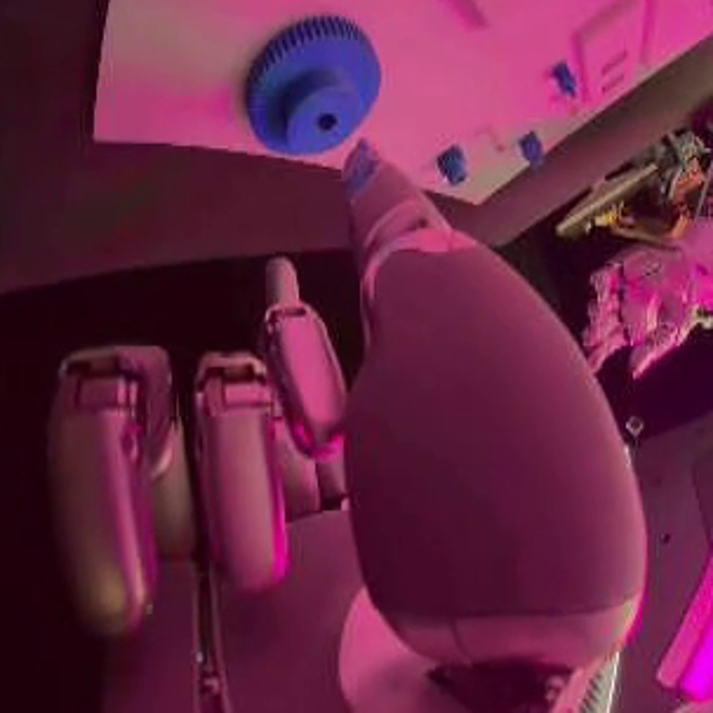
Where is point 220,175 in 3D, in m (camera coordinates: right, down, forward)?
(-0.078, -0.081, 0.159)

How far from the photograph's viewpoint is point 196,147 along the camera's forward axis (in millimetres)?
130

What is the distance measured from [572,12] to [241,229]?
0.253 meters

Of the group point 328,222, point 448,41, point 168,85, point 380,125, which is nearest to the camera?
point 168,85

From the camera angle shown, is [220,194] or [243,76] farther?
[220,194]

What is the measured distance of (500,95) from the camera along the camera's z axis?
17.7 cm

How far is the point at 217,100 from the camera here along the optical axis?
111 mm

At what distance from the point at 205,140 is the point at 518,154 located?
0.979 feet

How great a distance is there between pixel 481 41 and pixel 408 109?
0.179 ft

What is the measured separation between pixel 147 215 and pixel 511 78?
0.241 meters

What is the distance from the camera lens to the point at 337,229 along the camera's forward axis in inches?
11.44

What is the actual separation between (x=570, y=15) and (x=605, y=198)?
1.664 meters

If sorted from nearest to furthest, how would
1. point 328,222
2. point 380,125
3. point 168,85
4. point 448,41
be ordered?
point 168,85 → point 448,41 → point 380,125 → point 328,222

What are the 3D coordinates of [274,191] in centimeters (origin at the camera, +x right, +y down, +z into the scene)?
(-5.6, -8.8, 19.8)

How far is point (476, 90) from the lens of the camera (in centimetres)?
16.6

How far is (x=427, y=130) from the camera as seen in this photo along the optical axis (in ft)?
0.629

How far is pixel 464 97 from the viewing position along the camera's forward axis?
170 mm

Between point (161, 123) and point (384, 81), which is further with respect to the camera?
point (384, 81)

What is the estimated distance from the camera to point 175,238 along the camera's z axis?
0.185 metres

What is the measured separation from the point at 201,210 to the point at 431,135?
0.162 m

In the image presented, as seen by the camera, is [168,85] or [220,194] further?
[220,194]

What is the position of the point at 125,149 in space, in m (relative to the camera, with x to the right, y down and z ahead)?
(-0.106, -0.072, 0.110)

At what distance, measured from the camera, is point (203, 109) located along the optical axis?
111 millimetres
